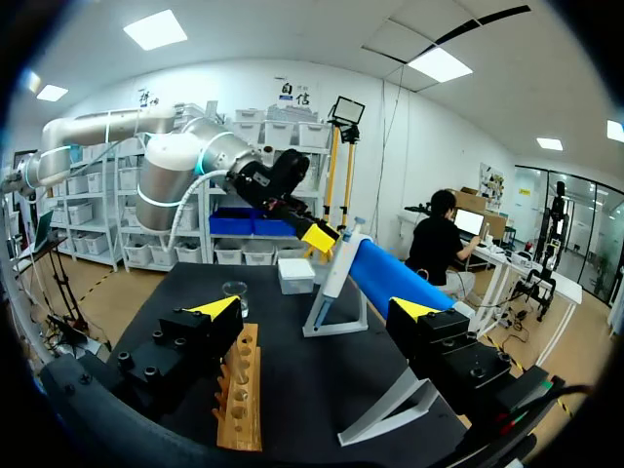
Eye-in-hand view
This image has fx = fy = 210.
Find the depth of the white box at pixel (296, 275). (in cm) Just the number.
61.7
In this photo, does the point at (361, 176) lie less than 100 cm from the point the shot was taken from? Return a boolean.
false
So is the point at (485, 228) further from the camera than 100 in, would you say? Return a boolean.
false
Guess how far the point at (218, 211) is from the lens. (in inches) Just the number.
82.4
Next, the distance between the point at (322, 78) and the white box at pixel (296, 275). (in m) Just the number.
2.497
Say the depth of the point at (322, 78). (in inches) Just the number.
82.2
